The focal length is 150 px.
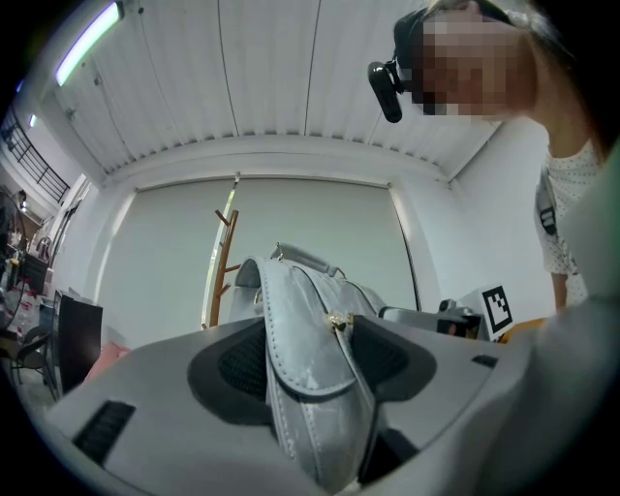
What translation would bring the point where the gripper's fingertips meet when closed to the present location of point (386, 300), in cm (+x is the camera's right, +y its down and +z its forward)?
(57.3, 36.7, 92.5)

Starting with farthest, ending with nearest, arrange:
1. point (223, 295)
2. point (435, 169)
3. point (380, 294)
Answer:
point (435, 169) → point (380, 294) → point (223, 295)

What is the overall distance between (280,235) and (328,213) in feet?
1.572

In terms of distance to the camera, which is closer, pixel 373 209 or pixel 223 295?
pixel 223 295

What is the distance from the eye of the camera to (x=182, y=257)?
0.995 metres

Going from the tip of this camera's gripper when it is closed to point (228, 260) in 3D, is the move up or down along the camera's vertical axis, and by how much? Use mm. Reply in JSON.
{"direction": "down", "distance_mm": 47}

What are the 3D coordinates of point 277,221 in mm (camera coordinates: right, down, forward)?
(-290, -219, 1214)

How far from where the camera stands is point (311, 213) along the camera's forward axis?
127.8 centimetres

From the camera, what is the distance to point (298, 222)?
4.038 feet

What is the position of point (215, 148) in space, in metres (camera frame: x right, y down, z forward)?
(-1.010, -1.037, 1.203)

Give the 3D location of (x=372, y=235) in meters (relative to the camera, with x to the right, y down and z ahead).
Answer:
(0.546, -0.101, 1.255)

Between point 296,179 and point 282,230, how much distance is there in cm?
62.0

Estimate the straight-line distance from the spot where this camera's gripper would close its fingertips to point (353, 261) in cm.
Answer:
108.0

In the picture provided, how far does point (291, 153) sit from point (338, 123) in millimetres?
572

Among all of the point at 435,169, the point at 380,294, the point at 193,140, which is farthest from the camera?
the point at 435,169

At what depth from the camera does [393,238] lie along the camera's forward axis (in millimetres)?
1271

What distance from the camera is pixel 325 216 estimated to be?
128.3 cm

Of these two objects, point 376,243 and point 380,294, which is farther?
point 376,243

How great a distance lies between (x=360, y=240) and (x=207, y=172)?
5.700 feet

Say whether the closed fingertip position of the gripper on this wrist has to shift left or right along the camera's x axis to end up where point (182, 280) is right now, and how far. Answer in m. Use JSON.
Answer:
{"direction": "left", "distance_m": 1.029}

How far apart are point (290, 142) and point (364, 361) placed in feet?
5.418

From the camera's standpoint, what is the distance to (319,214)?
1284mm

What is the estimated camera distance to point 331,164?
1388 mm

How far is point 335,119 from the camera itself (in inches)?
45.52

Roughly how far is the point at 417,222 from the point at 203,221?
76.81 inches

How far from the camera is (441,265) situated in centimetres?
97.5

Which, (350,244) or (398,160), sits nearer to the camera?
(350,244)
